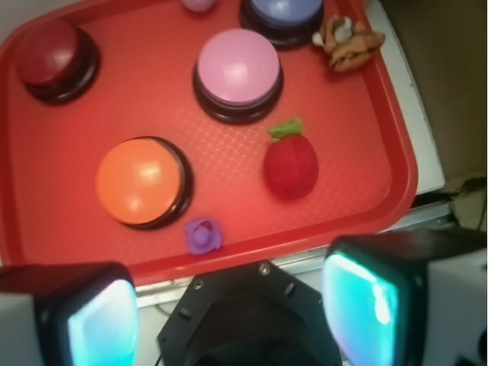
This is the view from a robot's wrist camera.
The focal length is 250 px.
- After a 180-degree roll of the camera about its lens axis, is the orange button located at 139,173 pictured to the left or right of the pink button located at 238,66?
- Right.
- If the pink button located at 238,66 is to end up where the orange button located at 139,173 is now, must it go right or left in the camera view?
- Left.
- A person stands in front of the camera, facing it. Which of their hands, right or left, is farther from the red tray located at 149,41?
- Left.
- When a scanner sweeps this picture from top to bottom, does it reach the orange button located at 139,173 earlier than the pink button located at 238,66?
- No.
